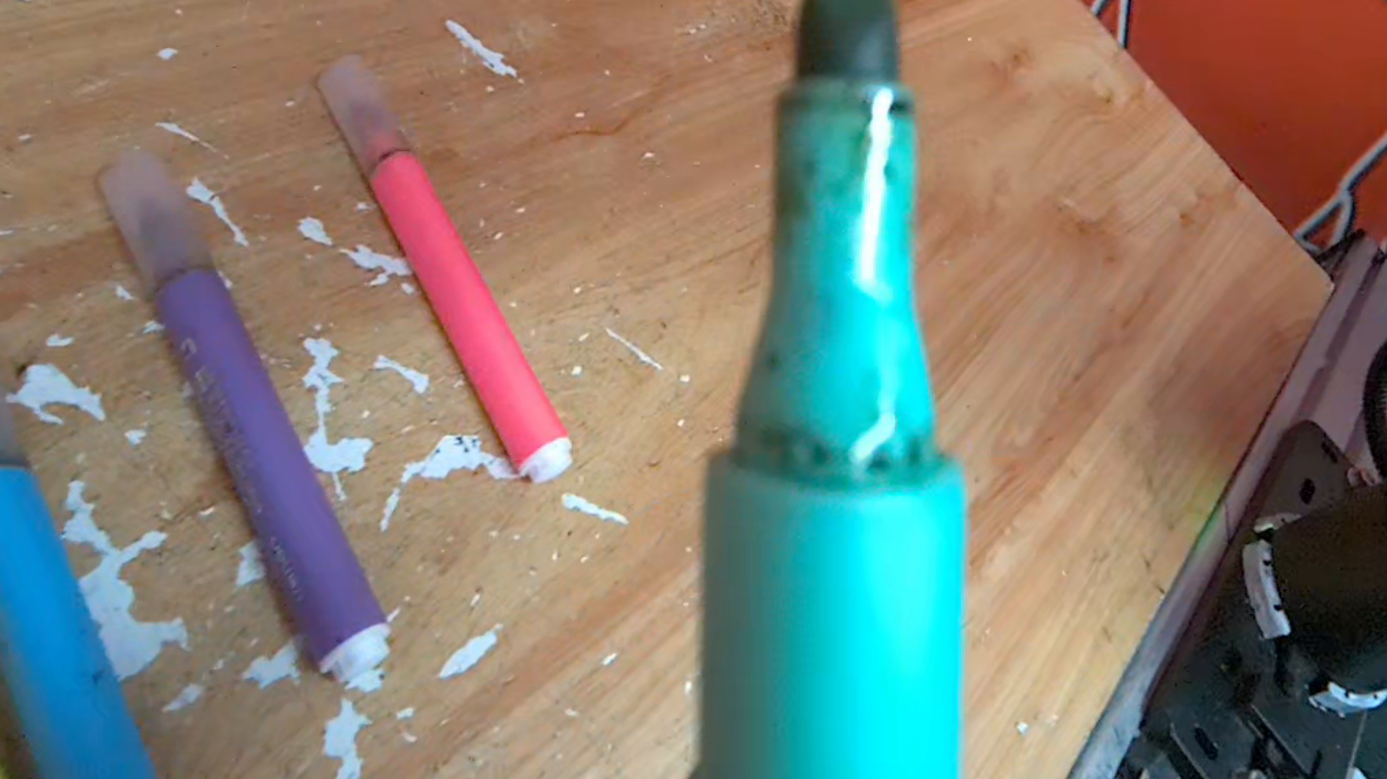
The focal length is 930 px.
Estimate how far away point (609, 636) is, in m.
0.24
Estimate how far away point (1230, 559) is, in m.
0.36
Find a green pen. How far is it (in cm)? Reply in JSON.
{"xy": [830, 629], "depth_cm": 4.7}
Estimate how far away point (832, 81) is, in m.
0.05
